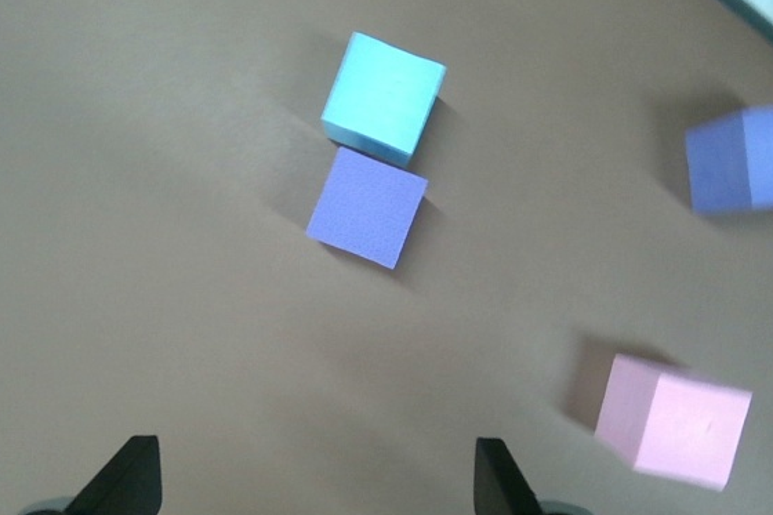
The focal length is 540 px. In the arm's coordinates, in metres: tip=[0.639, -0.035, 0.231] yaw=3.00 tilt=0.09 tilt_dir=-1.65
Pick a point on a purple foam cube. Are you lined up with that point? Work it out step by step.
Purple foam cube: at (737, 152)
Where the gripper would land: (339, 349)
Error right in the picture ≈ 0.259 m
Error up in the picture ≈ 0.131 m
Picture right, in the arm's axes = (cos(yaw), sin(yaw)) = (cos(3.00), sin(3.00)) = (-0.990, 0.141)
Picture up, in the arm's axes = (-sin(yaw), cos(yaw)) = (-0.141, -0.990)
Move = error right × picture right + error up × picture up = 0.259 × (-0.990, 0.141) + 0.131 × (-0.141, -0.990) = (-0.275, -0.093) m
New position = tip + move = (0.639, -0.035) + (-0.275, -0.093) = (0.364, -0.128) m
Distance to move = √((-0.275)² + (-0.093)²) = 0.290 m
Lined up (within 0.02 m)? 0.290 ≥ 0.02, so no
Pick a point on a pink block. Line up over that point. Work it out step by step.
Pink block: at (672, 424)
Where the gripper would land: (339, 349)
Error right in the picture ≈ 0.213 m
Error up in the picture ≈ -0.042 m
Picture right, in the arm's axes = (cos(yaw), sin(yaw)) = (cos(3.00), sin(3.00)) = (-0.990, 0.141)
Picture up, in the arm's axes = (-sin(yaw), cos(yaw)) = (-0.141, -0.990)
Move = error right × picture right + error up × picture up = 0.213 × (-0.990, 0.141) + (-0.042) × (-0.141, -0.990) = (-0.205, 0.072) m
New position = tip + move = (0.639, -0.035) + (-0.205, 0.072) = (0.434, 0.037) m
Distance to move = √((-0.205)² + 0.072²) = 0.217 m
Lined up before the move (within 0.02 m)? 0.217 ≥ 0.02, so no
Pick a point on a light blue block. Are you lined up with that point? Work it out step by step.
Light blue block: at (384, 90)
Where the gripper would land: (339, 349)
Error right in the picture ≈ 0.033 m
Error up in the picture ≈ 0.171 m
Picture right, in the arm's axes = (cos(yaw), sin(yaw)) = (cos(3.00), sin(3.00)) = (-0.990, 0.141)
Picture up, in the arm's axes = (-sin(yaw), cos(yaw)) = (-0.141, -0.990)
Move = error right × picture right + error up × picture up = 0.033 × (-0.990, 0.141) + 0.171 × (-0.141, -0.990) = (-0.057, -0.165) m
New position = tip + move = (0.639, -0.035) + (-0.057, -0.165) = (0.582, -0.200) m
Distance to move = √((-0.057)² + (-0.165)²) = 0.175 m
Lined up (within 0.02 m)? 0.175 ≥ 0.02, so no
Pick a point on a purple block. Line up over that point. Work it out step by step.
Purple block: at (366, 210)
Where the gripper would land: (339, 349)
Error right in the picture ≈ 0.021 m
Error up in the picture ≈ 0.097 m
Picture right, in the arm's axes = (cos(yaw), sin(yaw)) = (cos(3.00), sin(3.00)) = (-0.990, 0.141)
Picture up, in the arm's axes = (-sin(yaw), cos(yaw)) = (-0.141, -0.990)
Move = error right × picture right + error up × picture up = 0.021 × (-0.990, 0.141) + 0.097 × (-0.141, -0.990) = (-0.034, -0.093) m
New position = tip + move = (0.639, -0.035) + (-0.034, -0.093) = (0.605, -0.128) m
Distance to move = √((-0.034)² + (-0.093)²) = 0.099 m
Lined up before the move (within 0.02 m)? 0.099 ≥ 0.02, so no
